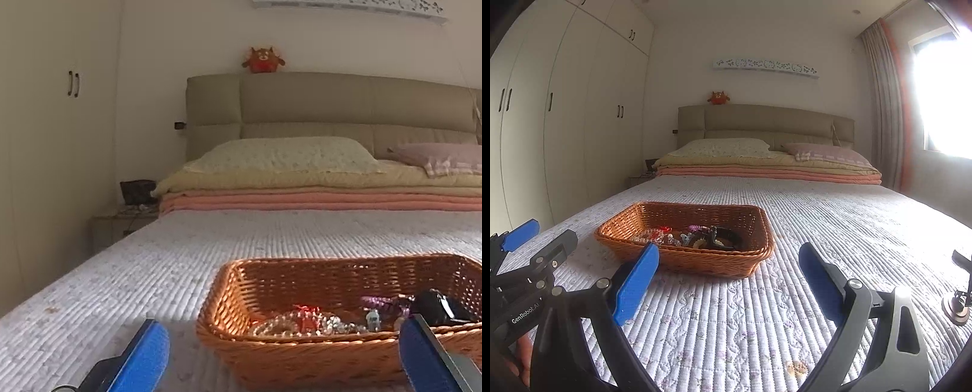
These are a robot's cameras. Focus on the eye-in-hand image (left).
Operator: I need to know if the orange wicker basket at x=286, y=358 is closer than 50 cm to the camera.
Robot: yep
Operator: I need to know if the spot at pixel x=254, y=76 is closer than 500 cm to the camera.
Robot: yep
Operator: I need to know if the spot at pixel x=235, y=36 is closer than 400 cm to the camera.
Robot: yep
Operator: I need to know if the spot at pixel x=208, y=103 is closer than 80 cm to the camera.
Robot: nope
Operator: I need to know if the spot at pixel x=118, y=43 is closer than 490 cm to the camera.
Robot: yep
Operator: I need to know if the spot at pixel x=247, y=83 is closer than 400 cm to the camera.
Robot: yep
